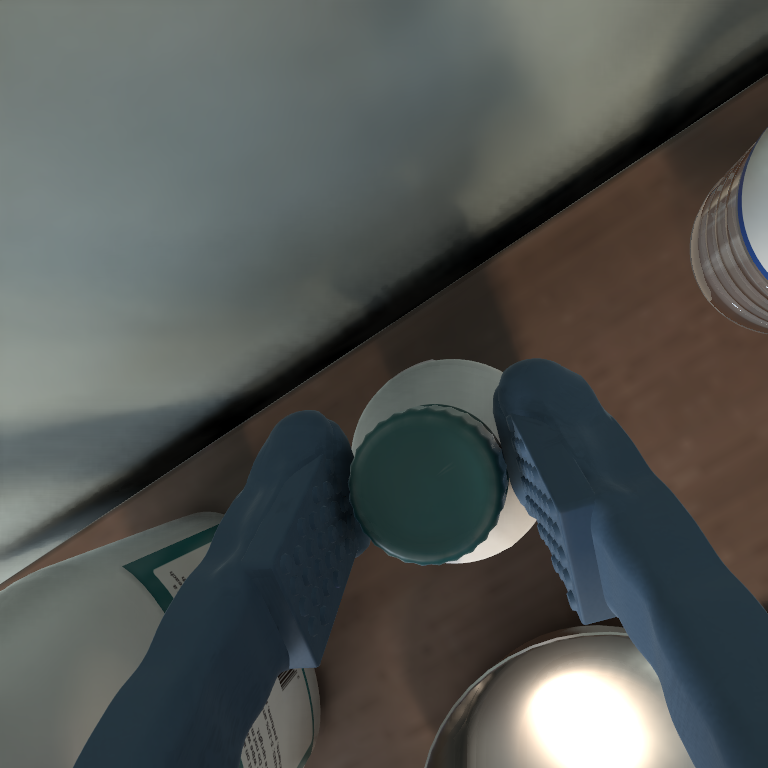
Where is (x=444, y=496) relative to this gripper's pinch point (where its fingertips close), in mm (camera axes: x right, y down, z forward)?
(1, 5, -18)

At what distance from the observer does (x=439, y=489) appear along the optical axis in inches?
4.62

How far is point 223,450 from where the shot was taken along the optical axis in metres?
0.285

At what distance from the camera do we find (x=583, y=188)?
1.041 ft

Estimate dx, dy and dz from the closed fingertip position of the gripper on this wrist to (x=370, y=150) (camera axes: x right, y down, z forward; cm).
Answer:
(-1.2, -6.5, 2.0)

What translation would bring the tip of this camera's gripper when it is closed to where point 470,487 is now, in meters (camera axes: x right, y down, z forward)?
(0.005, 0.004, -0.018)

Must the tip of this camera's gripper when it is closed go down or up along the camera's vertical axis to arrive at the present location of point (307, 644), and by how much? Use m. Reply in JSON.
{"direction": "down", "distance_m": 0.026}

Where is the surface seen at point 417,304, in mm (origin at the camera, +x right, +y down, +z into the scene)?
(16, -39, 342)

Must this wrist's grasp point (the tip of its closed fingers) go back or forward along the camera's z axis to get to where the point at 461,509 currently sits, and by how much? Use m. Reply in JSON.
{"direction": "back", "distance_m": 0.018}

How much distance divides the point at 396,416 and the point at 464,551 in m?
0.025

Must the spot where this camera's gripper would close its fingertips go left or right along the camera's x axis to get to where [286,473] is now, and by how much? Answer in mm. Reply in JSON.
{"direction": "left", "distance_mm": 26}

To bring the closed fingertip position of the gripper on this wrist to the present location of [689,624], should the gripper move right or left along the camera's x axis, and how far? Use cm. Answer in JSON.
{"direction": "right", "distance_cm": 2.3}

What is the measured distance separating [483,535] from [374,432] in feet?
0.082

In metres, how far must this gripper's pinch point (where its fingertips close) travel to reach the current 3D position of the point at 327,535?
0.027

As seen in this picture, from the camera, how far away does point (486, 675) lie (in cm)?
21.5

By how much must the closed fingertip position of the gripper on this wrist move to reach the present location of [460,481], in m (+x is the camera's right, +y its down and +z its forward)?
(0.004, 0.003, -0.018)

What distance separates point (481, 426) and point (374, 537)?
2.7 centimetres

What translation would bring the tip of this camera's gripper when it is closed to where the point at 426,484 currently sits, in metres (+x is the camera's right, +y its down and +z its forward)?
(-0.002, 0.003, -0.017)

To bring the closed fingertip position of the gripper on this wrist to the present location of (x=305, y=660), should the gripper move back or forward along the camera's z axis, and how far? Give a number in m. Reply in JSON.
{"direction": "back", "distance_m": 0.026}

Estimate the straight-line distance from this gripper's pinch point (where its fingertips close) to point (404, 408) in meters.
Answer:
0.018
